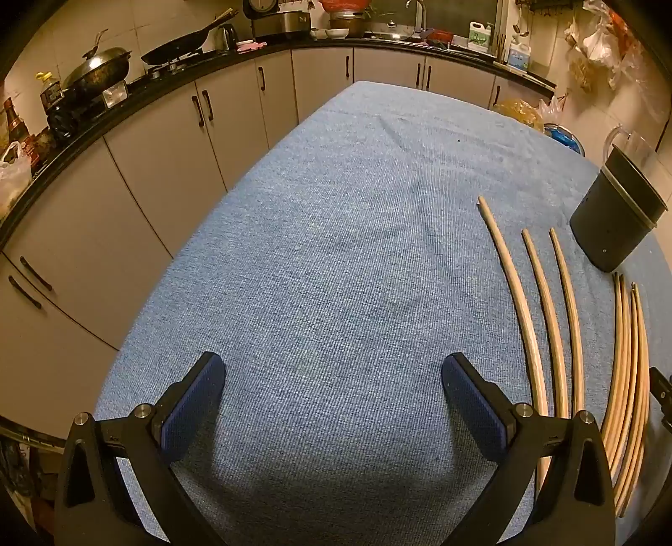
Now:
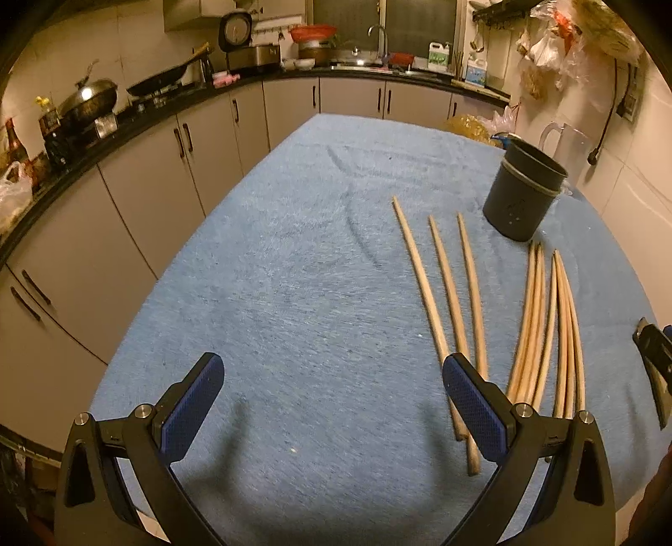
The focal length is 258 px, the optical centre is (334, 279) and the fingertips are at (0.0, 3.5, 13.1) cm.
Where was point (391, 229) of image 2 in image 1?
[485, 249]
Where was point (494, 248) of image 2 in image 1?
[588, 283]
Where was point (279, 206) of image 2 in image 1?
[322, 196]
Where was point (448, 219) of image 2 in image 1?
[542, 236]
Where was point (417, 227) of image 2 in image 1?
[513, 247]
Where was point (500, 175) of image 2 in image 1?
[601, 190]
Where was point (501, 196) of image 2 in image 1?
[599, 217]
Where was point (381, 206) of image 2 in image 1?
[466, 208]
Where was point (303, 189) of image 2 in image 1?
[356, 173]
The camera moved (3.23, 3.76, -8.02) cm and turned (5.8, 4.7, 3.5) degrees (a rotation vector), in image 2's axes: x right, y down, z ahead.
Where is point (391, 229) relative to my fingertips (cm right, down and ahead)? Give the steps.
Match in image 1: (485, 249)
Lens distortion: too large to triangulate
Estimated depth ≈ 24.0 cm
Right of the camera ≈ 5.4 cm
Down from the camera ≈ -4.8 cm
From the fingertips = (right, down, depth) - fingertips = (5.4, -4.8, 24.0) - (0.0, 3.5, 13.1) = (5.4, -8.3, 10.9) cm
Between the fingers? no
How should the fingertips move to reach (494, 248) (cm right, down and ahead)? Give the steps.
Match in image 1: (588, 283)
Lens distortion: too large to triangulate
Estimated depth ≈ 23.1 cm
Right of the camera ≈ 16.7 cm
Down from the camera ≈ -3.2 cm
From the fingertips = (right, down, depth) - fingertips = (16.7, -3.2, 23.1) - (0.0, 3.5, 13.1) = (16.7, -6.7, 10.0) cm
Between the fingers? no
